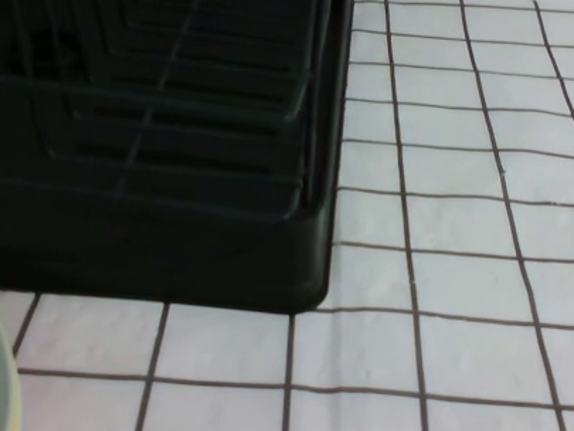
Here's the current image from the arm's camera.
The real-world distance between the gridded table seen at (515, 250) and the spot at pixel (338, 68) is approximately 0.15 m.
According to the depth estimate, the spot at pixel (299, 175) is 0.36 m from the camera.
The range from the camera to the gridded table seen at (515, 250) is 0.40 m.
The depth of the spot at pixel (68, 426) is 0.31 m.
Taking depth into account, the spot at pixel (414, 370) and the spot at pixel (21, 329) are 0.16 m apart.
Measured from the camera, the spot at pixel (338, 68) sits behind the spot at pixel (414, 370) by 0.13 m.
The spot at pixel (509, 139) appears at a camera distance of 0.48 m.
